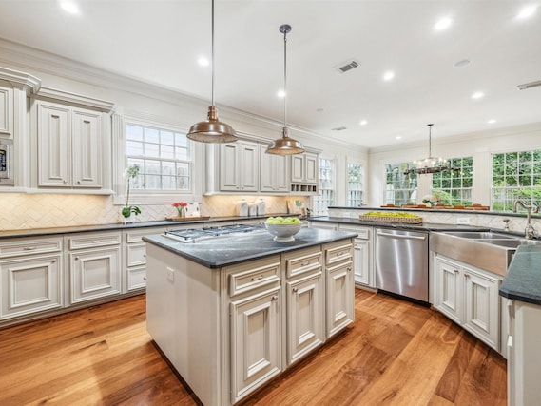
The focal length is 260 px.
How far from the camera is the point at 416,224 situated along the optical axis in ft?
11.4

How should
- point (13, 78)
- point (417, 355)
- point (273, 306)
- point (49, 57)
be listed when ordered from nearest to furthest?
point (273, 306), point (417, 355), point (13, 78), point (49, 57)

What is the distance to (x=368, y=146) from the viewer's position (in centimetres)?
854

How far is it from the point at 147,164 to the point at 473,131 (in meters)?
7.62

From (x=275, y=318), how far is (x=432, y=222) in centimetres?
288

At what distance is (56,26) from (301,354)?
3.79 m

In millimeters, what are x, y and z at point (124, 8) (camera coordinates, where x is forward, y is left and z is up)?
(2337, 1323, 1759)

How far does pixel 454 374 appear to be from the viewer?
1933 millimetres

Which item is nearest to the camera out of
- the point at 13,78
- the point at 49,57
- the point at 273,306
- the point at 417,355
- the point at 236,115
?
the point at 273,306

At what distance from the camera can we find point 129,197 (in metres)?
3.77

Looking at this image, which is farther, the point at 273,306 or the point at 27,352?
the point at 27,352

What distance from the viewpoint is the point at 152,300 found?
2212 millimetres

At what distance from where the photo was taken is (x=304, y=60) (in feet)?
10.4

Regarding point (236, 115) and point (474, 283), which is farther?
point (236, 115)

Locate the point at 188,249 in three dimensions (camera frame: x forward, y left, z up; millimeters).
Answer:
(1789, 566, -322)

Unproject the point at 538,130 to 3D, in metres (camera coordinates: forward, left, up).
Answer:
(5.84, -6.02, 1.62)

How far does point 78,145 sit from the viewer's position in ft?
10.3

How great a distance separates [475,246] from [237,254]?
2.15 metres

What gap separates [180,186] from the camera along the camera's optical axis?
4352 millimetres

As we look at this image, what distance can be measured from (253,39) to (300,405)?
3.24 m

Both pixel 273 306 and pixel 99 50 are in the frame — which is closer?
pixel 273 306

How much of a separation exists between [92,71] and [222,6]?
2.18 metres

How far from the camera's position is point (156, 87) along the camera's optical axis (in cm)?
393
